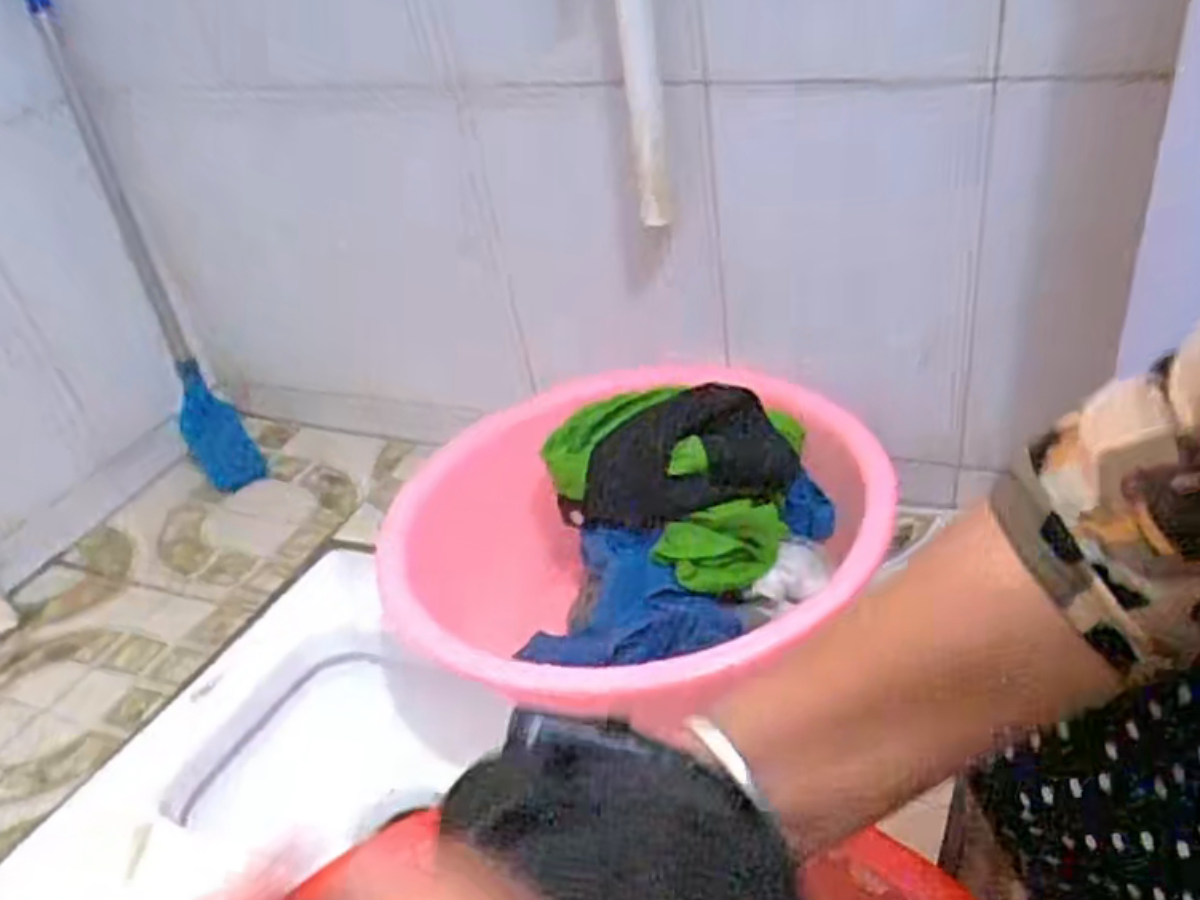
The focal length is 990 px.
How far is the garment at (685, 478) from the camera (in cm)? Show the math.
Edge pixels: (555, 497), (828, 497)
Physical size ≈ 21.1 cm
Apparent size = 828 − 555 = 273 px
Depth = focal length × physical size ÷ apparent size = 990 × 21.1 ÷ 273 = 76.5 cm
